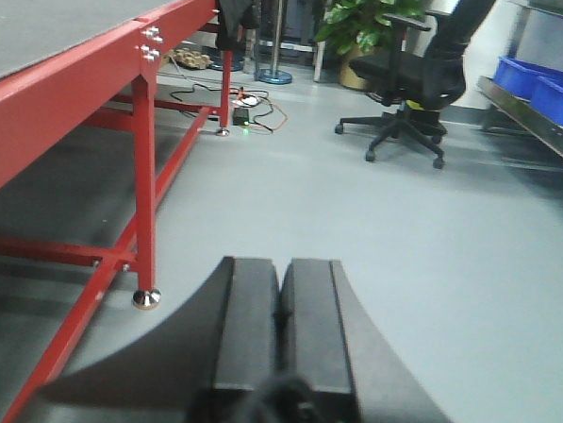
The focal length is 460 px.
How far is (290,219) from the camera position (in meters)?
1.90

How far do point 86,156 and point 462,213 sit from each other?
174.9cm

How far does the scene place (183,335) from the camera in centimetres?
8.6

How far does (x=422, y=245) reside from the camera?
186.2 centimetres

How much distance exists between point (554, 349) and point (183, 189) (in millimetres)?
1452

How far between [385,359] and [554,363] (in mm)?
1583

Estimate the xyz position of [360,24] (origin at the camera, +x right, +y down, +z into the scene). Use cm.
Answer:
(59.2, -140.0, 345.1)

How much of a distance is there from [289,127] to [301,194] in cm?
85.2

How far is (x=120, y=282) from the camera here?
1458mm

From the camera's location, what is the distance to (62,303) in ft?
4.43

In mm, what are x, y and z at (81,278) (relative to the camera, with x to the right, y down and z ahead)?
(-616, 204, 1446)

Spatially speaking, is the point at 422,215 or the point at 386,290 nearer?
the point at 386,290

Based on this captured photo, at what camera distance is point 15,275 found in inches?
56.19

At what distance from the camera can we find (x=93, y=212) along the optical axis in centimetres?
174.8

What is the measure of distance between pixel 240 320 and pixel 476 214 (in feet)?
7.37

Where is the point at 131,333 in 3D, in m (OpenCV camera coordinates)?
(-0.407, 0.331, 1.282)

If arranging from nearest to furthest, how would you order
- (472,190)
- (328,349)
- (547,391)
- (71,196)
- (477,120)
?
(328,349), (547,391), (71,196), (472,190), (477,120)

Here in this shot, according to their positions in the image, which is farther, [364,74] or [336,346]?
[364,74]

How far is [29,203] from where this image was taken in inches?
68.95

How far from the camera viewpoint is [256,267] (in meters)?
0.11

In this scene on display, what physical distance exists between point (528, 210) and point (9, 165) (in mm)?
2273

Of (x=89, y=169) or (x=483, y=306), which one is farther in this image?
(x=89, y=169)

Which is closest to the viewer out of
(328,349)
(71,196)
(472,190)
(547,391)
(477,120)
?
(328,349)
